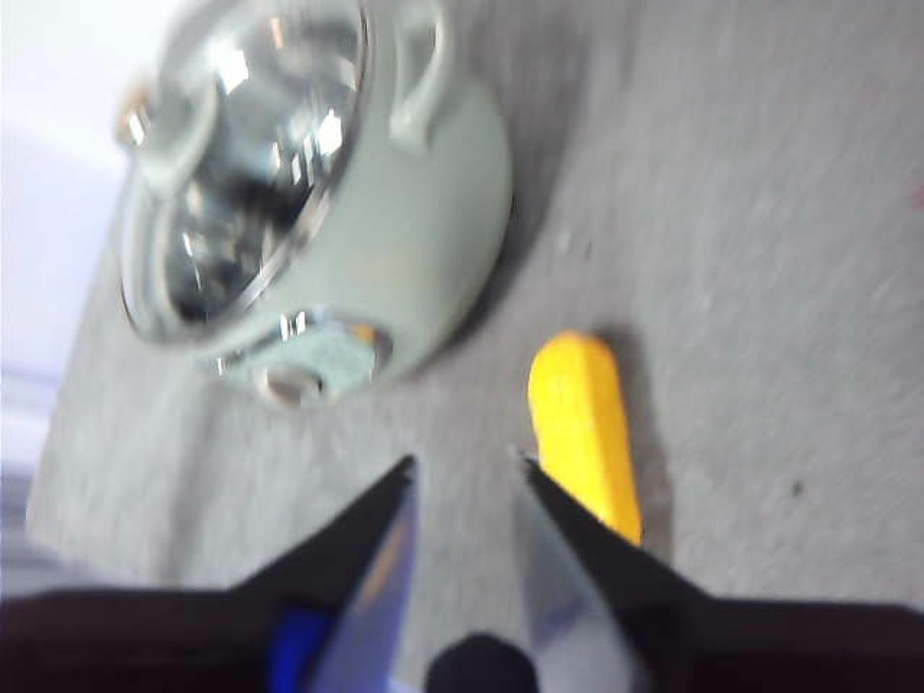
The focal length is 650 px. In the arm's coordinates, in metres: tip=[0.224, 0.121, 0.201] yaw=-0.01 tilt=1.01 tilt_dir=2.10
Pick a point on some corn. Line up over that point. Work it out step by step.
Corn: at (583, 428)
Where the gripper would land: (767, 566)
Offset right in the picture ≈ -0.058 m
Offset up in the picture ≈ 0.060 m
Picture right, in the arm's axes = (cos(yaw), sin(yaw)) = (cos(-0.01), sin(-0.01)) = (1.000, -0.010)
Picture up, in the arm's axes = (-sin(yaw), cos(yaw)) = (0.010, 1.000)
Move = offset right × picture right + offset up × picture up = -0.058 × (1.000, -0.010) + 0.060 × (0.010, 1.000) = (-0.057, 0.061) m
New position = tip + move = (0.224, 0.121) + (-0.057, 0.061) = (0.167, 0.182) m
Distance to move = √((-0.057)² + 0.061²) = 0.083 m
Lined up already (within 0.02 m)? 0.083 ≥ 0.02, so no
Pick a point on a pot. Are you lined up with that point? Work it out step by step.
Pot: at (331, 202)
Where the gripper would land: (767, 566)
Offset right in the picture ≈ -0.126 m
Offset up in the picture ≈ 0.157 m
Picture right, in the arm's axes = (cos(yaw), sin(yaw)) = (cos(-0.01), sin(-0.01)) = (1.000, -0.010)
Picture up, in the arm's axes = (-sin(yaw), cos(yaw)) = (0.010, 1.000)
Move = offset right × picture right + offset up × picture up = -0.126 × (1.000, -0.010) + 0.157 × (0.010, 1.000) = (-0.124, 0.158) m
New position = tip + move = (0.224, 0.121) + (-0.124, 0.158) = (0.100, 0.279) m
Distance to move = √((-0.124)² + 0.158²) = 0.201 m
Lined up (within 0.02 m)? 0.201 ≥ 0.02, so no
